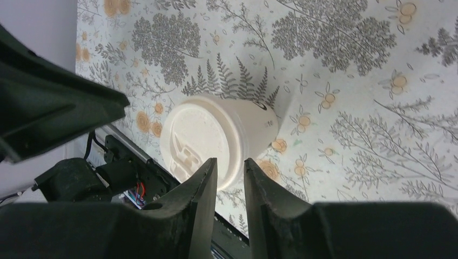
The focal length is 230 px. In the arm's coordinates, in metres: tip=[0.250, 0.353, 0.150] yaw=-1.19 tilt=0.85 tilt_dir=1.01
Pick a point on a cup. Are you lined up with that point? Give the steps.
Cup: at (223, 129)
Where the gripper would land if it went straight down: (303, 124)
Offset right in the image ≈ -0.024 m
Offset up in the image ≈ 0.013 m, after correcting for the viewing angle (in raw pixels, the point is below the landing spot)
Image right, in the arm's axes = (cos(yaw), sin(yaw)) = (cos(-1.19), sin(-1.19)) = (0.372, -0.928)
Image up, in the arm's axes = (-sin(yaw), cos(yaw)) = (0.928, 0.372)
Move = offset right · image right + offset up · image up = -0.024 · (0.372, -0.928) + 0.013 · (0.928, 0.372) = (0.003, 0.027) m
Target = tip + move = (0.250, 0.353) + (0.003, 0.027) = (0.253, 0.380) m
Length of the move = √(0.003² + 0.027²) = 0.027 m
Lined up (within 0.02 m)? 0.027 ≥ 0.02, so no
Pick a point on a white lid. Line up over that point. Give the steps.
White lid: at (194, 137)
Where the gripper would land if it went straight down: (303, 124)
Offset right in the image ≈ -0.055 m
Offset up in the image ≈ 0.002 m
Image right, in the arm's axes = (cos(yaw), sin(yaw)) = (cos(-1.19), sin(-1.19)) = (0.372, -0.928)
Image up, in the arm's axes = (-sin(yaw), cos(yaw)) = (0.928, 0.372)
Move = offset right · image right + offset up · image up = -0.055 · (0.372, -0.928) + 0.002 · (0.928, 0.372) = (-0.019, 0.052) m
Target = tip + move = (0.250, 0.353) + (-0.019, 0.052) = (0.231, 0.405) m
Length of the move = √((-0.019)² + 0.052²) = 0.055 m
Lined up already (within 0.02 m)? 0.055 ≥ 0.02, so no
